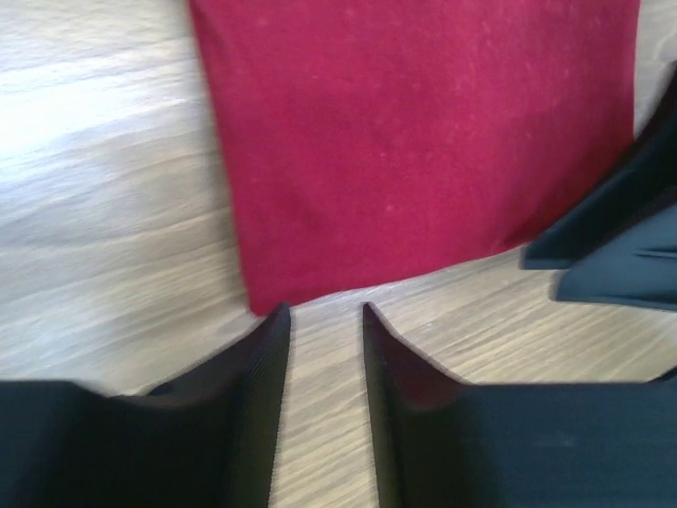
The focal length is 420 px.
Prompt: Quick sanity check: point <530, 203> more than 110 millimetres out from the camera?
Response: yes

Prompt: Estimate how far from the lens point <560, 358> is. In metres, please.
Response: The camera is 0.297 metres from point <560, 358>.

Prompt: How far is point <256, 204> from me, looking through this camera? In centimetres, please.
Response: 17.6 centimetres.

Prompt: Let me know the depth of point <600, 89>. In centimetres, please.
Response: Depth: 24.1 centimetres.

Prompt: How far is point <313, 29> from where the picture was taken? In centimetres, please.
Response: Its depth is about 17.2 centimetres.

